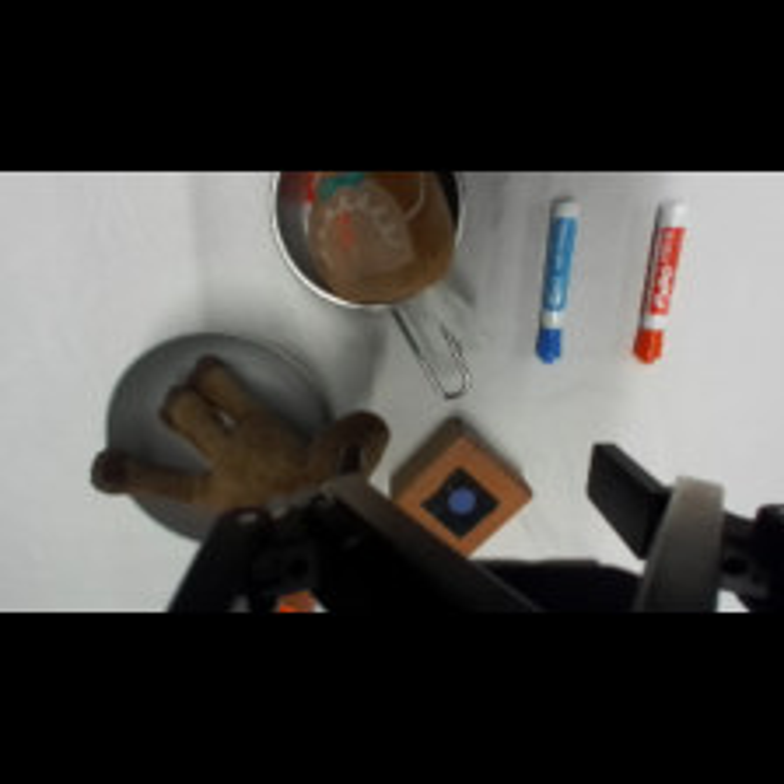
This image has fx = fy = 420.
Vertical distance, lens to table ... 0.362 m
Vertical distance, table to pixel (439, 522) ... 0.036 m
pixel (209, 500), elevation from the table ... 0.053 m
